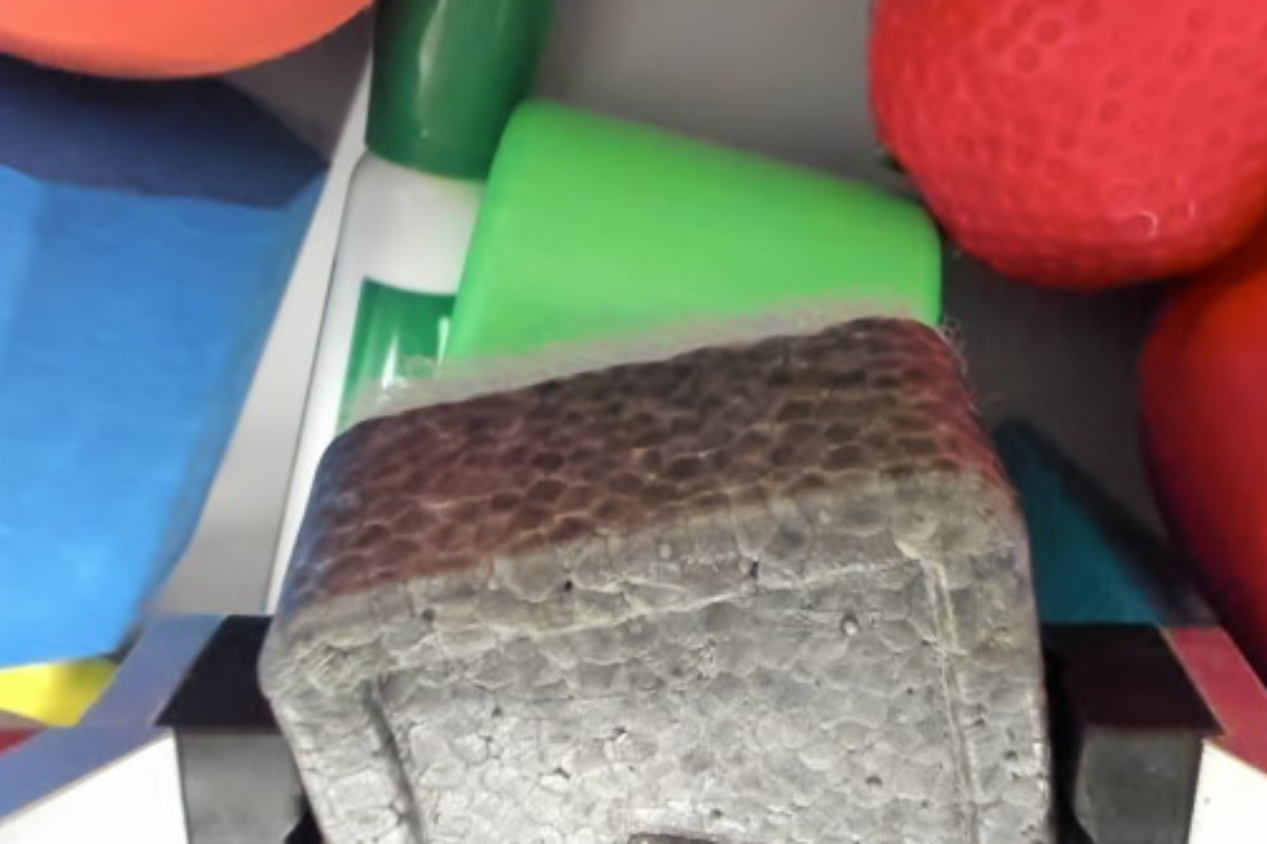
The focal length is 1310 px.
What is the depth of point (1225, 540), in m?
0.12
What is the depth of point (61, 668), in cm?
15.6
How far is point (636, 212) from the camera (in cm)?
12.2
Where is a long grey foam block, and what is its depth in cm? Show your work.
Pixel: (663, 638)
Edges: (278, 618), (1034, 618)
Size in pixels = 1034 - 278 = 756 px
Real size: about 5.0 cm
Depth = focal length * real size / size in pixels = 1310 * 5.0 / 756 = 8.7 cm
